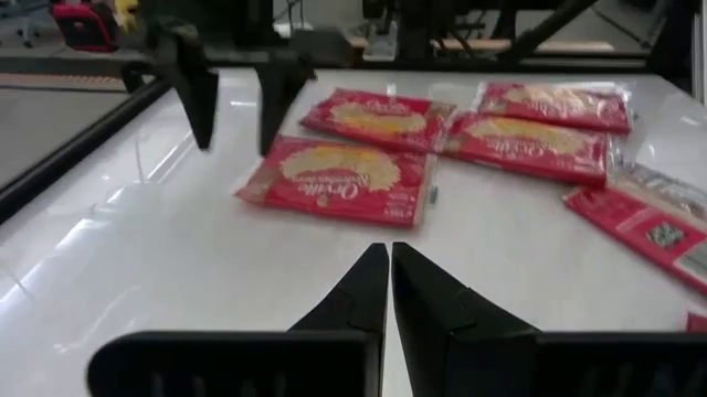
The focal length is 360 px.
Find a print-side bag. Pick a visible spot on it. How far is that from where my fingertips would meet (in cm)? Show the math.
Where the fingertips would meet: at (389, 264), depth ≈ 11.0 cm
Print-side bag: at (317, 176), depth ≈ 32.9 cm
Ahead = object depth − fingertip depth = 32.9 − 11.0 = 21.9 cm
Right of the fingertips ≈ -4.6 cm
Down from the fingertips ≈ -4.2 cm
Distance = √(ahead² + right² + down²) = √(21.9² + (-4.6)² + (-4.2)²) = 22.8 cm
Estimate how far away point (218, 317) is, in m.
0.235
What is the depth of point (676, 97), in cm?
45.9
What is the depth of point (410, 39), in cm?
54.9
